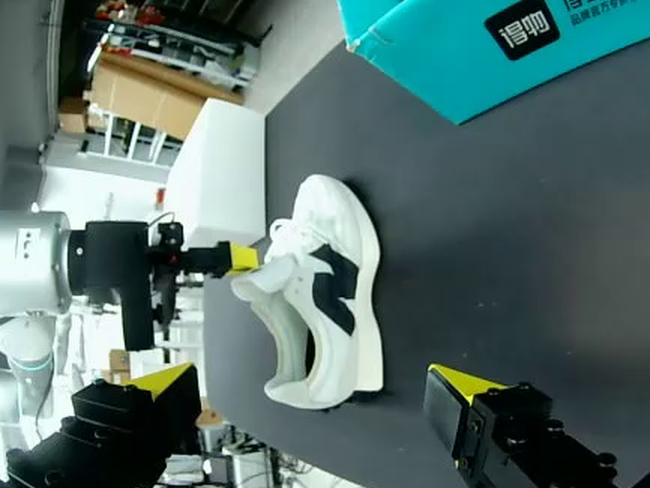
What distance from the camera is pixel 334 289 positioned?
336 millimetres

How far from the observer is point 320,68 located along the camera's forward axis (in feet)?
1.784

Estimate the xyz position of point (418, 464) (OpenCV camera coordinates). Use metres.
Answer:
(0.104, 0.237, 0.273)

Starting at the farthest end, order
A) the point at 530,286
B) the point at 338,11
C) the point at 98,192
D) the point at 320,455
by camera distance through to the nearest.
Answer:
1. the point at 98,192
2. the point at 338,11
3. the point at 320,455
4. the point at 530,286

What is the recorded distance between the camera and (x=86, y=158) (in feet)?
12.872

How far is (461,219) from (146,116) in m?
3.896

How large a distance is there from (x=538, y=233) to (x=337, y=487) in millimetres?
1684

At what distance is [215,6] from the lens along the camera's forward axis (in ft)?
11.553

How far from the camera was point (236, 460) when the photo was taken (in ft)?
5.109

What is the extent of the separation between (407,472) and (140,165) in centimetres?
545.4

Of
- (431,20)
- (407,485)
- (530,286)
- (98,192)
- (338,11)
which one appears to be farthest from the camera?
(98,192)

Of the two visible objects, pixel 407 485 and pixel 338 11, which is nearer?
pixel 407 485

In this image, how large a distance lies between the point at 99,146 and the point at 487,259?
5.677m

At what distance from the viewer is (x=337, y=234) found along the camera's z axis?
365 millimetres

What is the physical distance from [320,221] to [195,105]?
3.392 metres

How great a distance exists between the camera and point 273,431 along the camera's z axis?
49.6cm

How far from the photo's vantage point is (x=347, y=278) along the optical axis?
35.1 centimetres

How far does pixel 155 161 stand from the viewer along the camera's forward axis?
179.54 inches

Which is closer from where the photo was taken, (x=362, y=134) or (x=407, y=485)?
(x=407, y=485)

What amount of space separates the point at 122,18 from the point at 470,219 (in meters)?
3.649

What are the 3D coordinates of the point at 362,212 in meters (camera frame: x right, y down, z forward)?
(0.045, -0.038, 0.379)

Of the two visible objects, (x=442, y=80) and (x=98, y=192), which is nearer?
(x=442, y=80)

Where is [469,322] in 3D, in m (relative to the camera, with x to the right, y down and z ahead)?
(0.135, 0.072, 0.270)
